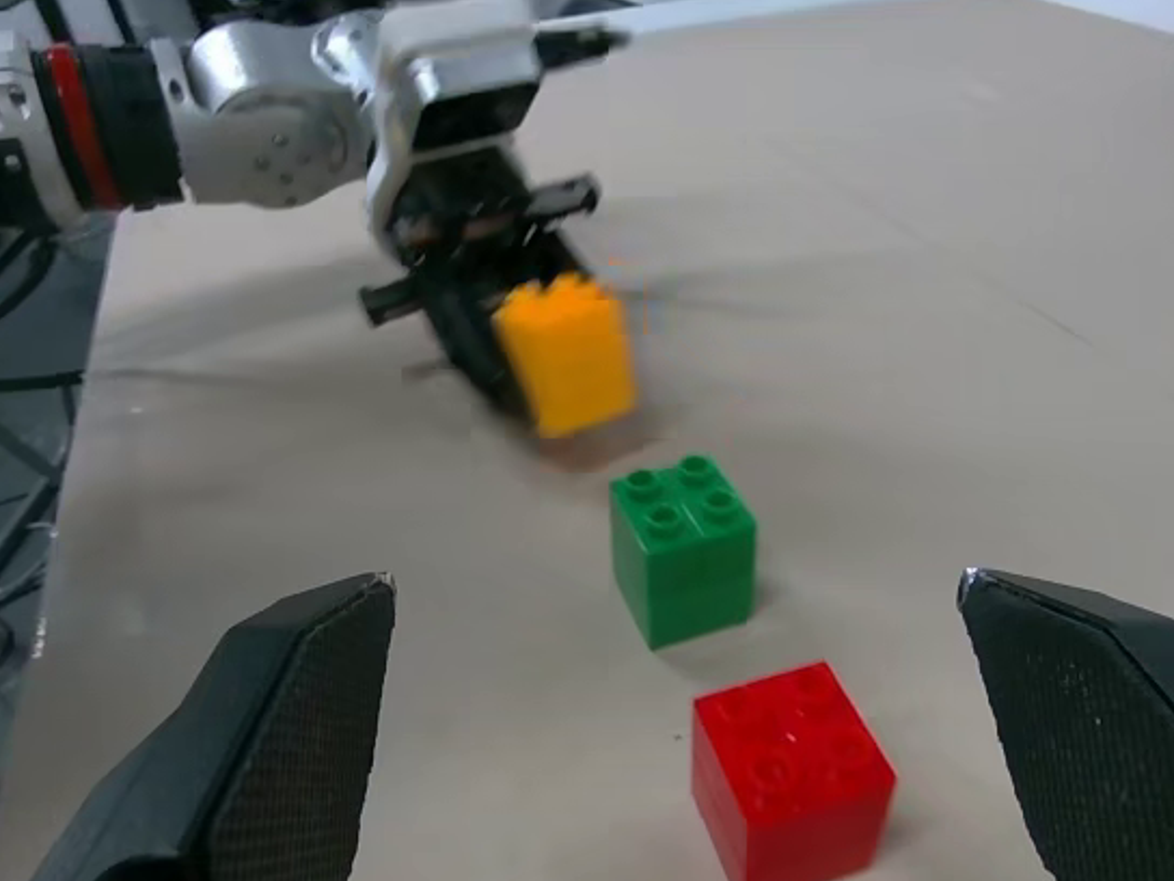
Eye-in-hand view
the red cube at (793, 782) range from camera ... 15.3cm
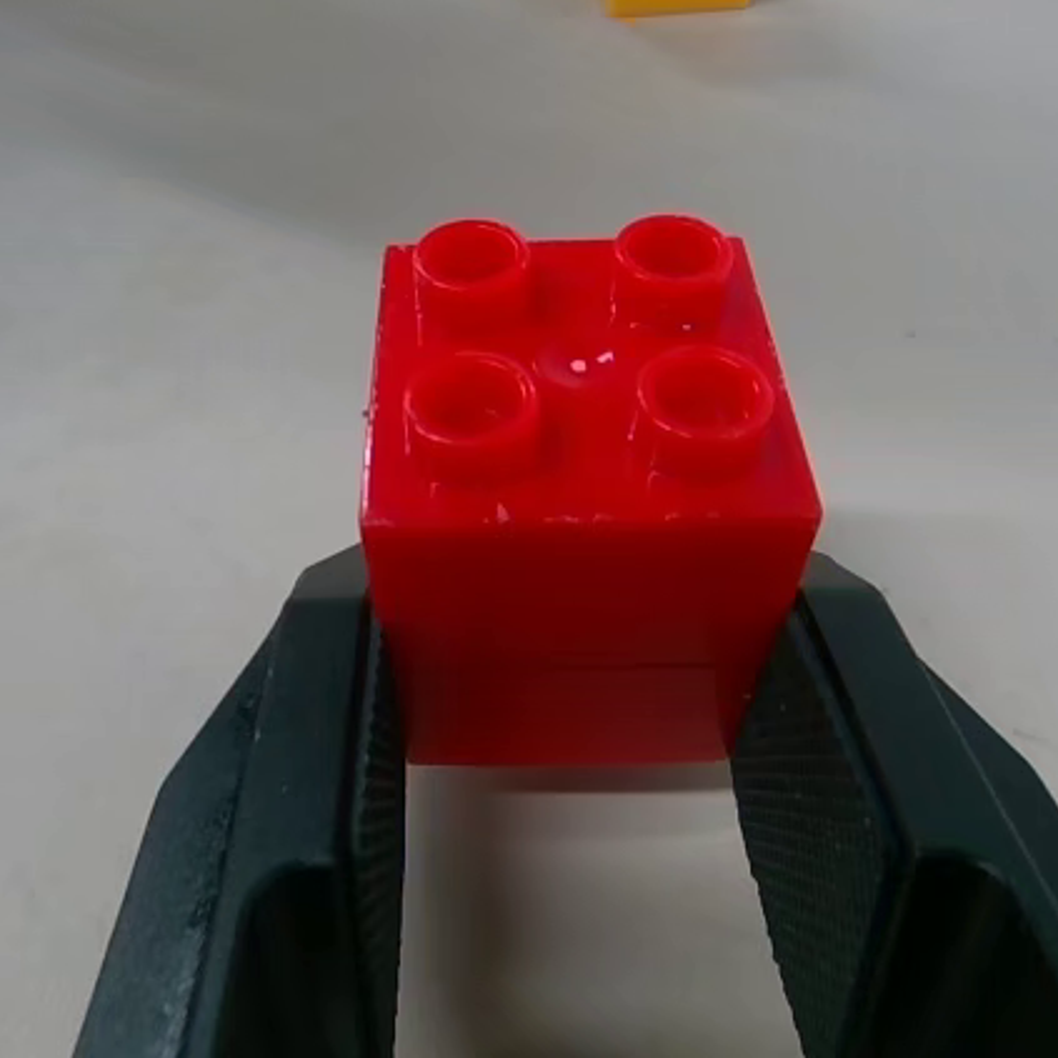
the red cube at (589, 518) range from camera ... 6.8cm
